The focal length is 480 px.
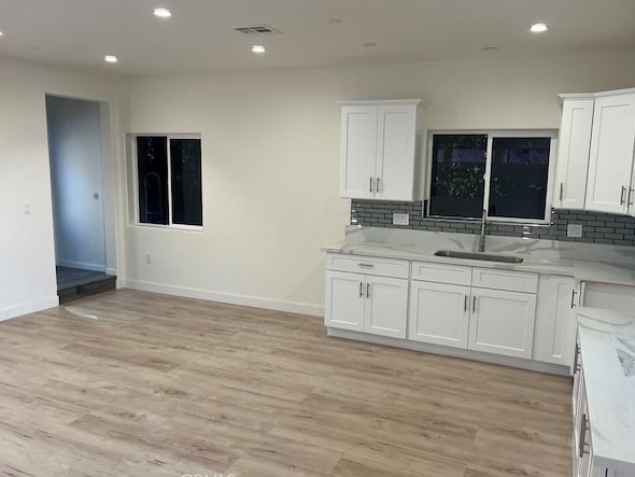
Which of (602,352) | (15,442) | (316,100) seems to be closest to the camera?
(602,352)

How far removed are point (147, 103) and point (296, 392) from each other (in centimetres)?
410

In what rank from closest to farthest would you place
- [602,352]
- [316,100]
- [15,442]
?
1. [602,352]
2. [15,442]
3. [316,100]

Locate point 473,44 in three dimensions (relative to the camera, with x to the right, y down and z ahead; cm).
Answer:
(125, -156, 383)

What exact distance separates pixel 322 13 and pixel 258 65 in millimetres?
1951

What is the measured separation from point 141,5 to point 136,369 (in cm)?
269

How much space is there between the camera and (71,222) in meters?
6.84

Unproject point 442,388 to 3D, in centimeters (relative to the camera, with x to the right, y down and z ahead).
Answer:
(94, 113, 363)

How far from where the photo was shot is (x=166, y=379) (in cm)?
375

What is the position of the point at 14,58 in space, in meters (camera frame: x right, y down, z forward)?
(-3.04, -1.80, 4.87)

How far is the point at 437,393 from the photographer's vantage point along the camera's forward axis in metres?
3.54

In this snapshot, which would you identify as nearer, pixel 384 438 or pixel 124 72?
pixel 384 438

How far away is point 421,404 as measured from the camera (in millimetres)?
3384

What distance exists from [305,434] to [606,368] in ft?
5.89

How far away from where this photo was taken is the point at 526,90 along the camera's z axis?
13.8 feet

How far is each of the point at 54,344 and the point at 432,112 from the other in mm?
4092

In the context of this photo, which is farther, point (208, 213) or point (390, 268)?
point (208, 213)

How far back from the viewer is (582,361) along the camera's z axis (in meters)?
1.99

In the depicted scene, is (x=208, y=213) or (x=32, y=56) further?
(x=208, y=213)

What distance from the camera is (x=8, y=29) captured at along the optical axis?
3.75 meters

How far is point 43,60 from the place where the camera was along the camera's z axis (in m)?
4.99

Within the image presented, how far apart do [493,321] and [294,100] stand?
2.97 metres

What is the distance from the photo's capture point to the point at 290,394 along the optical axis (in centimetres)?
352
